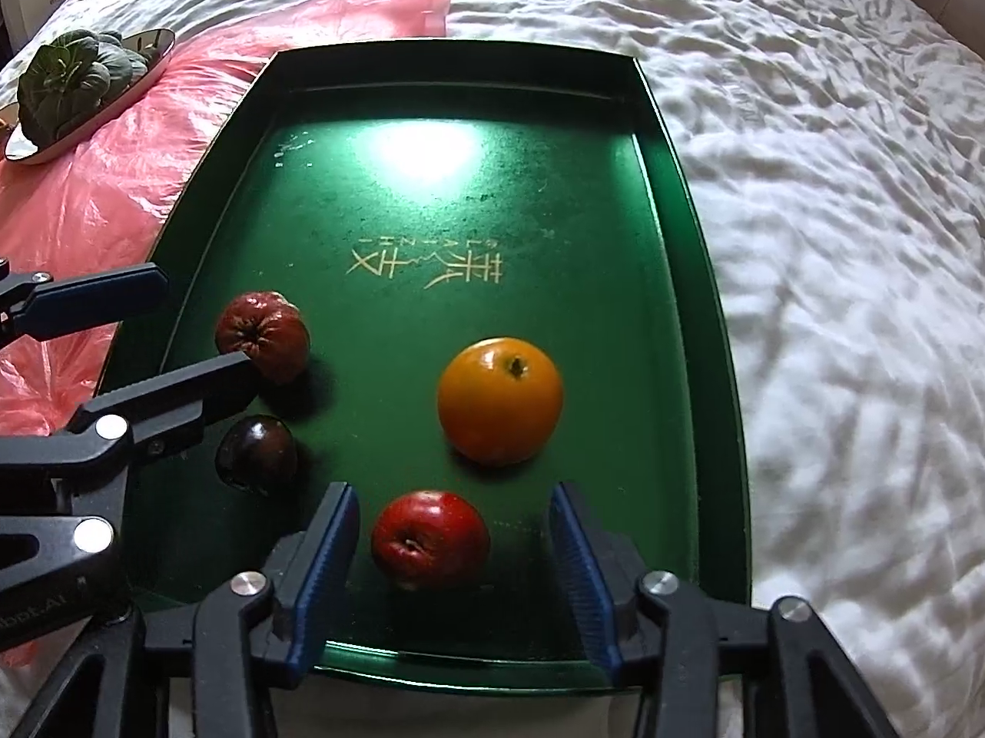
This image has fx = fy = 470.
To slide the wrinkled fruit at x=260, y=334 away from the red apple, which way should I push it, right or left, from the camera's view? left
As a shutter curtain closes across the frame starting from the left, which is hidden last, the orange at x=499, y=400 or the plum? the orange
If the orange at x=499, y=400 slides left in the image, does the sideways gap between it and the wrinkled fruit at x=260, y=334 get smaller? yes
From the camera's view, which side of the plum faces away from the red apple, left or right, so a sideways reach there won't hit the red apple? left
